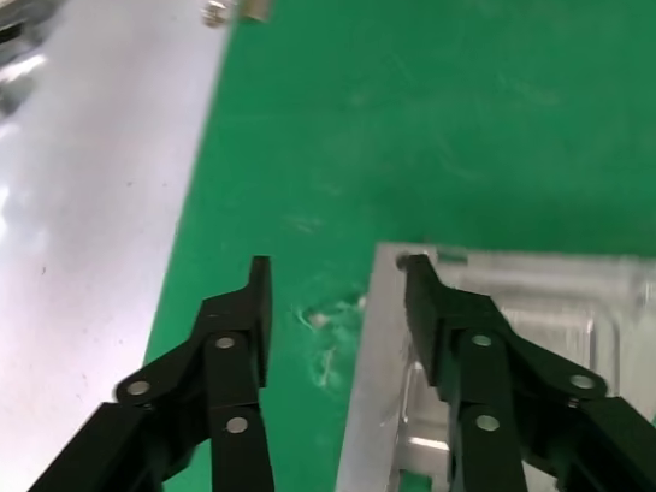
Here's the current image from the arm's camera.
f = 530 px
How far is the surface at <542, 84> to the surface at <545, 23>?
(A) 22 millimeters
(B) 77 millimeters
(C) 41 millimeters
(C)
Which of the surface at <567, 160> and the surface at <106, 63> is at the greater distance from the camera?
(A) the surface at <567, 160>
(B) the surface at <106, 63>
(B)
In this picture, how far from the camera is the surface at <116, 39>?
(A) 530 millimeters
(B) 1063 millimeters
(C) 2130 millimeters
(A)
Where along the depth axis is the surface at <99, 77>, counting from the camera?
(A) 318 millimeters
(B) 507 millimeters
(C) 807 millimeters
(B)
What's the range from the camera to the surface at <545, 23>?
(A) 1159 millimeters
(B) 291 millimeters
(C) 580 millimeters
(B)
How far is the surface at <567, 160> located from the surface at <167, 16>?
(A) 613 millimeters
(B) 425 millimeters
(B)
Work out how far the surface at <106, 63> is from the surface at <99, 77>.
(A) 31 millimeters
(B) 18 millimeters
(B)
What is the distance between the camera and the surface at <167, 16>?
(A) 67 millimeters
(B) 132 millimeters
(C) 262 millimeters
(D) 520 millimeters
(D)
